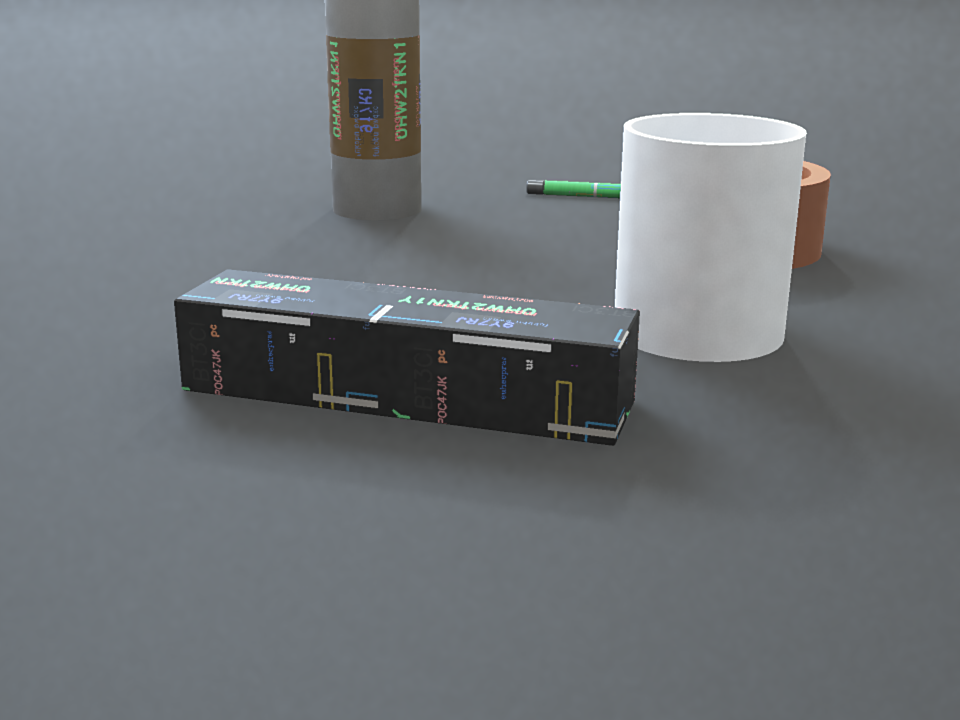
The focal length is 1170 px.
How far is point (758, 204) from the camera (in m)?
0.51
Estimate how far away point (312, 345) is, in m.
0.47
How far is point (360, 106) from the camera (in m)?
0.74
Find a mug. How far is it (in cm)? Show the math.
Position in the image: (708, 233)
Opposite edges: (619, 230), (793, 244)
Apparent span = √((793 − 619)² + (244 − 230)²) = 175 px
True span ≈ 7.8 cm
Distance from the camera = focal length × true span / apparent span = 1170 × 7.8 / 175 = 52.1 cm
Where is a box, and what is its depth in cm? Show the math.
Position in the image: (412, 353)
Opposite edges: (177, 333), (635, 378)
Apparent span = √((635 − 177)² + (378 − 333)²) = 460 px
True span ≈ 18.9 cm
Distance from the camera = focal length × true span / apparent span = 1170 × 18.9 / 460 = 48.1 cm
